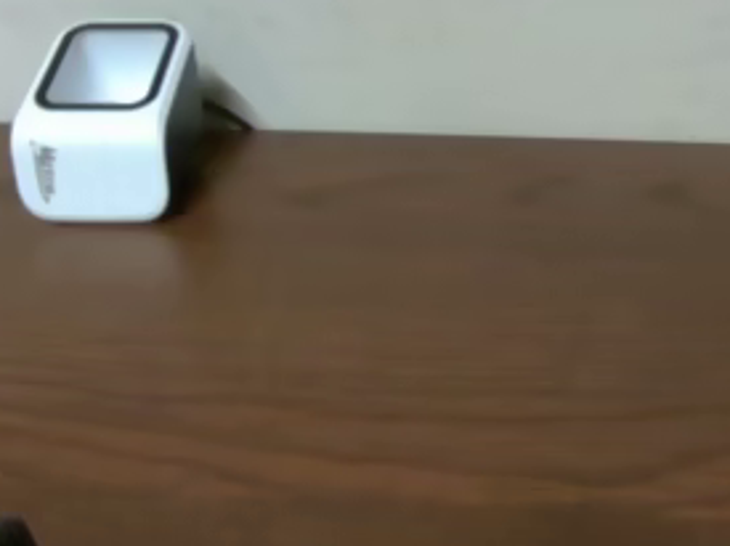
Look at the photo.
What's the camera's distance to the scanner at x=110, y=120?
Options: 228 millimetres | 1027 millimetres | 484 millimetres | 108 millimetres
484 millimetres
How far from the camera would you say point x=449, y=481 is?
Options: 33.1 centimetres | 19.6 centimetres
33.1 centimetres
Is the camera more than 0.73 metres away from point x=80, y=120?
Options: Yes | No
No
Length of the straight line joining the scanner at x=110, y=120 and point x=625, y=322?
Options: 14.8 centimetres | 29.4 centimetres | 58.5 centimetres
29.4 centimetres
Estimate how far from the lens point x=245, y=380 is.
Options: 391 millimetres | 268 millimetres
391 millimetres
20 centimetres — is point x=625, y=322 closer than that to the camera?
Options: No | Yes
No
